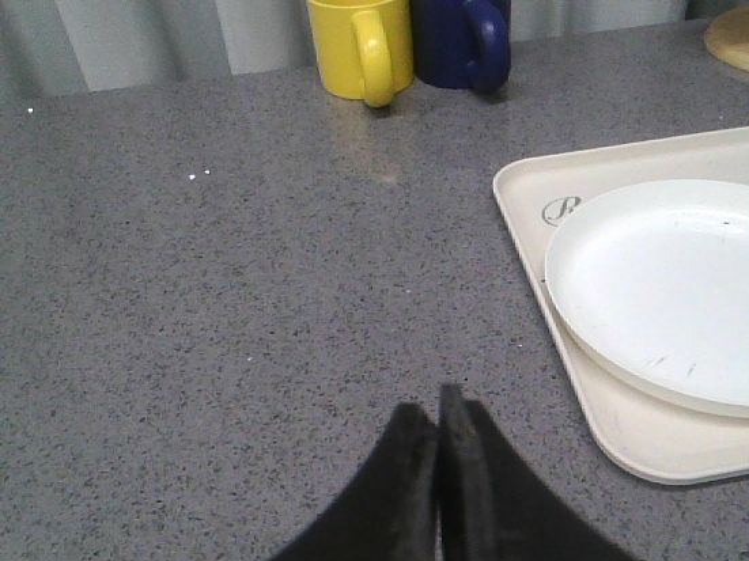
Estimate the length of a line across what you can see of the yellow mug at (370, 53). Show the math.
Actual span ≈ 8.2 cm
Endpoints: (317, 53), (412, 53)
Span in the image = 412 - 317 = 95 px
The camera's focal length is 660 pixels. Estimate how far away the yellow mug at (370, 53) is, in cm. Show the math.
Distance from the camera = focal length * actual span / span in the image = 660 * 8.2 / 95 = 57.0 cm
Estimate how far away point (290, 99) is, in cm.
59.8
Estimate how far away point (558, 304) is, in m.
0.367
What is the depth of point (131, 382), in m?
0.359
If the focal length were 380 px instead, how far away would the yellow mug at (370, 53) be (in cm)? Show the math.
Distance from the camera = focal length * actual span / span in the image = 380 * 8.2 / 95 = 32.8 cm
